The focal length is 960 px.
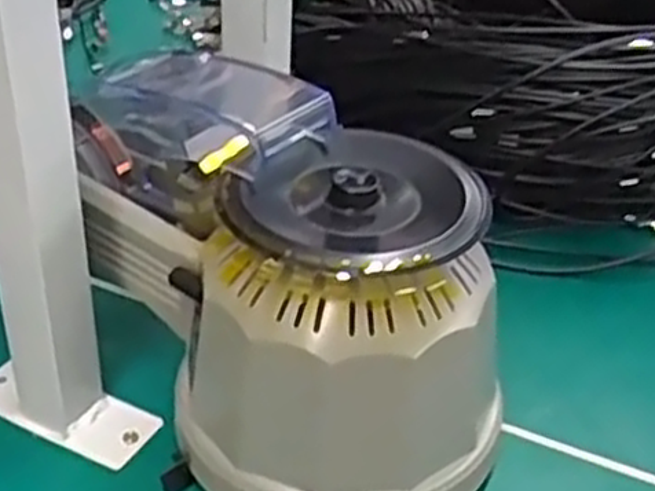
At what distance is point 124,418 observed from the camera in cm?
49.9

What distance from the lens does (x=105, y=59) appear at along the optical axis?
2.887 ft

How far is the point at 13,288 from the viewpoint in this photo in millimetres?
445

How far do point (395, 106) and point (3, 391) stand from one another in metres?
0.34

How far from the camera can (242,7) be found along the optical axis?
0.55 m

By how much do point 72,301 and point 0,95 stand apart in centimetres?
11.4

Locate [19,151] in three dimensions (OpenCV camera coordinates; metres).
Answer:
(-0.125, -0.038, 0.396)

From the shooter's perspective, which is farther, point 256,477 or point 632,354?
point 632,354

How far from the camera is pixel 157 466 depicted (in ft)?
1.55

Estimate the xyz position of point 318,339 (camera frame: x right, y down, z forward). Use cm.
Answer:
(-0.4, 3.8, 39.3)

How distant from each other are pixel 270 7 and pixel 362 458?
0.27 metres

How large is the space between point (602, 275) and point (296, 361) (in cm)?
30.7

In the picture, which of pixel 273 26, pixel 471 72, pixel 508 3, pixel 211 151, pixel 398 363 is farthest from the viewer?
pixel 508 3

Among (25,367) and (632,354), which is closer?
(25,367)

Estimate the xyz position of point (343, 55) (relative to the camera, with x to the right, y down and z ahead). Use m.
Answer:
(0.012, -0.141, 0.717)

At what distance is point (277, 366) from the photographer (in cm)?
40.1

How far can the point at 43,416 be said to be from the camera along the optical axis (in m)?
0.49

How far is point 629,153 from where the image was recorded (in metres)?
0.61

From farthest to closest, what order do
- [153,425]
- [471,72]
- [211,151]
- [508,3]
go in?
[508,3]
[471,72]
[153,425]
[211,151]

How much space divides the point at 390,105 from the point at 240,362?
0.34 meters

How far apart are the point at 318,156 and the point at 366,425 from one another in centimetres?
13.1

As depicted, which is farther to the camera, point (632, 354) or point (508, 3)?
point (508, 3)

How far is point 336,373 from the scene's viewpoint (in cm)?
39.4
